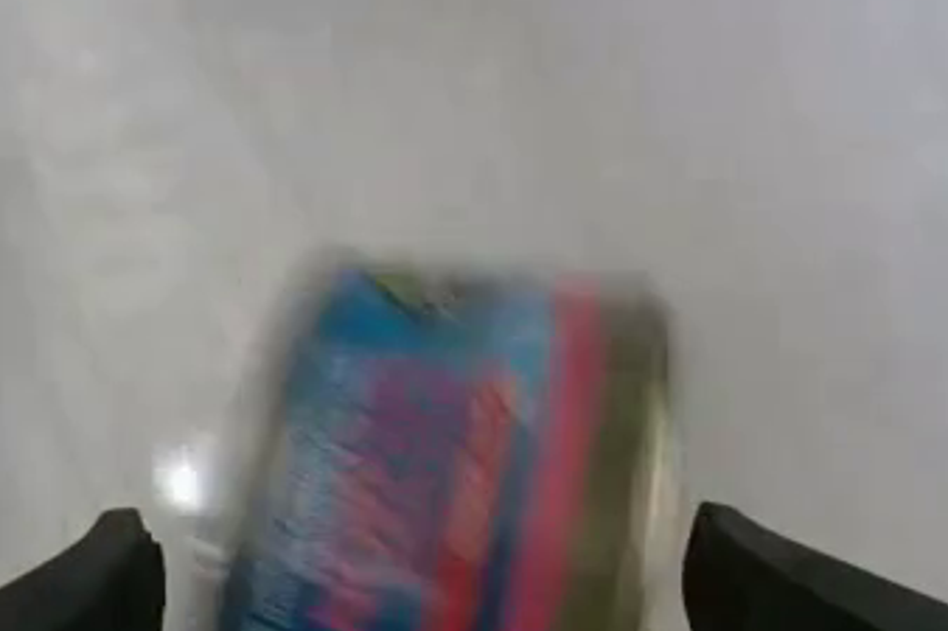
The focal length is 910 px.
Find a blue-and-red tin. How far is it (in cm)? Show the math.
Position in the image: (430, 576)
Edge pixels: (245, 513), (637, 620)
Apparent size = √((637 - 245)² + (620 - 513)²) = 406 px
Physical size ≈ 4.5 cm
Distance = focal length · physical size / apparent size = 910 · 4.5 / 406 = 10.1 cm
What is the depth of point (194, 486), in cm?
18.1
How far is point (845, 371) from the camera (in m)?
0.174
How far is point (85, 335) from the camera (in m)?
0.185
